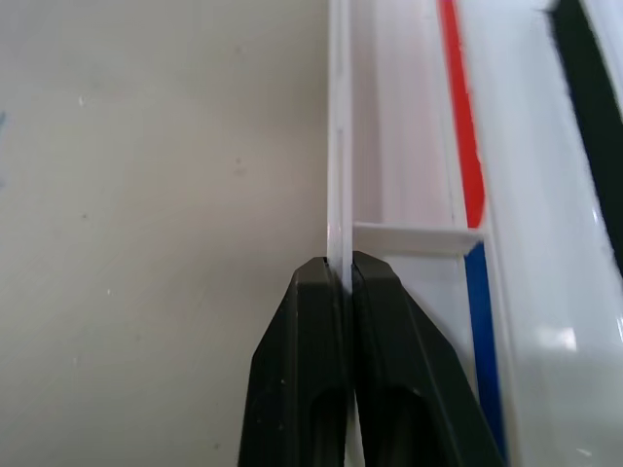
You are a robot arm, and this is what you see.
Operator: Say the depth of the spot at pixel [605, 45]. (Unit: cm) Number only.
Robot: 11.5
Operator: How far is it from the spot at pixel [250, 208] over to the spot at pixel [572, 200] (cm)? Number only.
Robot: 9.2
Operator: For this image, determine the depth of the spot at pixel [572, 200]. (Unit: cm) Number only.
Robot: 10.8
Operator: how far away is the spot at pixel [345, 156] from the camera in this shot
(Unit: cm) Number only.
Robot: 10.4
